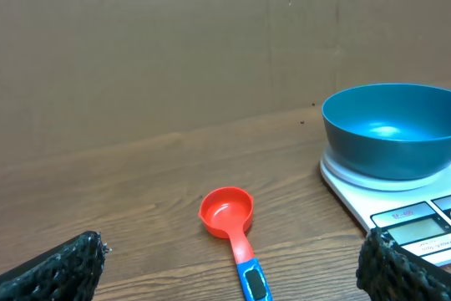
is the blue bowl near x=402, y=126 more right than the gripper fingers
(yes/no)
Yes.
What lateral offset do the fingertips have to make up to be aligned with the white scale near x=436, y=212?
21.0 centimetres right.
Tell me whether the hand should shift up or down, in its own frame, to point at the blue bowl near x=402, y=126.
Down.
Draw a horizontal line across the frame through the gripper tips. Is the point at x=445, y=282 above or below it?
Below.
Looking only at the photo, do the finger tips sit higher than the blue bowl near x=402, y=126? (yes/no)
No.
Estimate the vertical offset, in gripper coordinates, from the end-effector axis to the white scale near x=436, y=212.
10.9 centimetres down.
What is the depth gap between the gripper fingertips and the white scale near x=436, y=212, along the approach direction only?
Roughly 15.3 centimetres.
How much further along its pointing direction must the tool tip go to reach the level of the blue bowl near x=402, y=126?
Roughly 29.0 centimetres.
